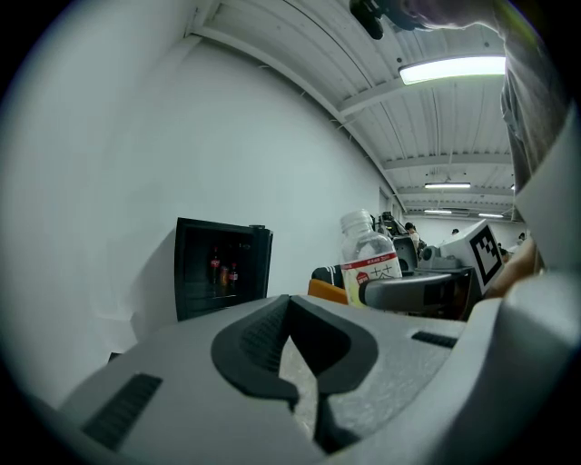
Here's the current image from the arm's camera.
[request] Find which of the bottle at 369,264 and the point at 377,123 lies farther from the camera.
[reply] The point at 377,123 lies farther out.
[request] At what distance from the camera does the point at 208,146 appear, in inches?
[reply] It's about 30.7 in away.
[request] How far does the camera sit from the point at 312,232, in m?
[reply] That's 1.483 m.
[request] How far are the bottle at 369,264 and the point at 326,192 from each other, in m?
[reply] They're about 1.592 m apart.
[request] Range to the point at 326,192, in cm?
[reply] Its depth is about 159.9 cm.
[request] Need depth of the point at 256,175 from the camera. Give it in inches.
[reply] 40.8 in from the camera.
